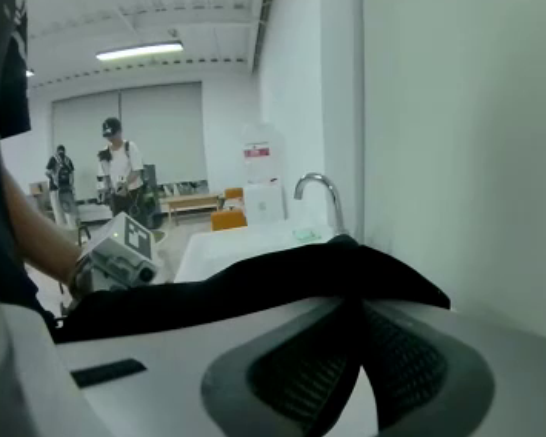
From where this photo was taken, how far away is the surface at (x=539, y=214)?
20.9 cm.
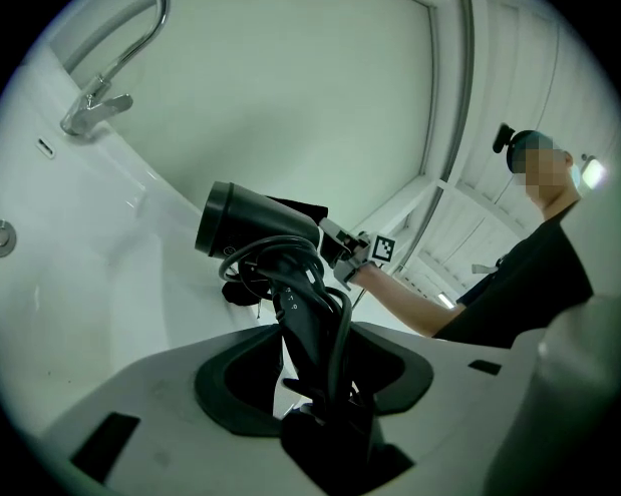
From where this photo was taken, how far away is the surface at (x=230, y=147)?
40.5 cm.
